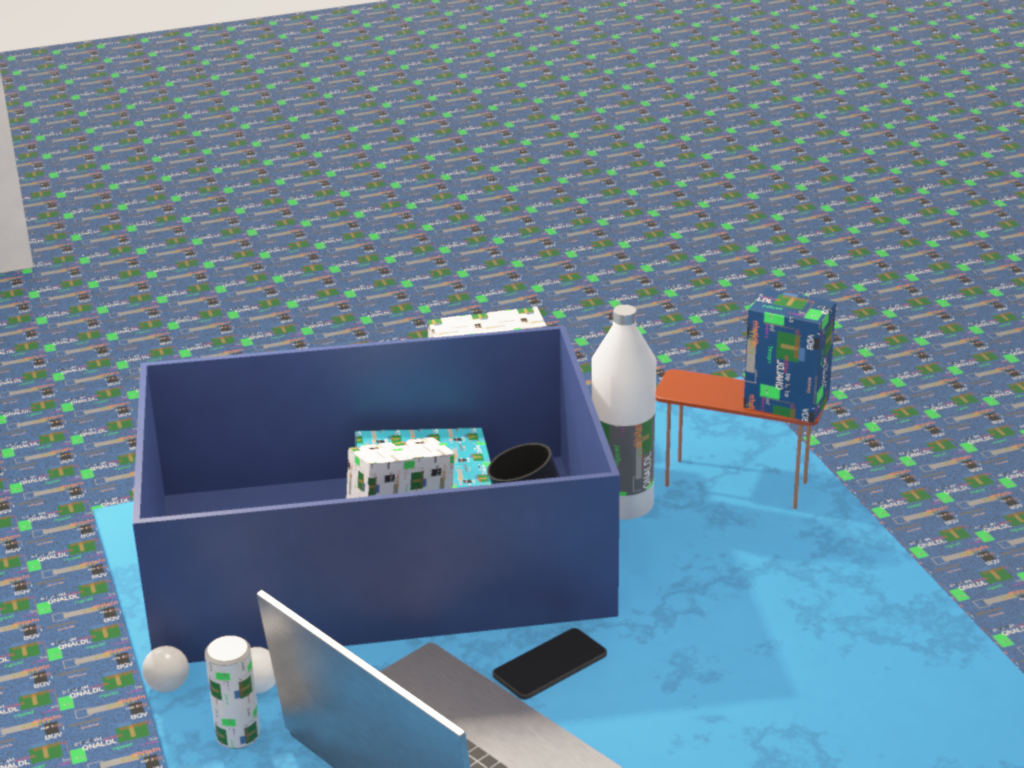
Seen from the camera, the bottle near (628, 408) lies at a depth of two hundred fifty-one centimetres.
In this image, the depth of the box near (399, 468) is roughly two hundred forty-one centimetres.
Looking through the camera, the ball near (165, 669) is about two hundred twenty-six centimetres away.
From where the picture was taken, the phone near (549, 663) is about two hundred thirty-two centimetres away.
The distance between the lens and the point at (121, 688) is three hundred fifty-one centimetres.
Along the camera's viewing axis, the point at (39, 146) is five hundred eighty-three centimetres out.
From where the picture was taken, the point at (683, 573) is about two hundred forty-nine centimetres away.
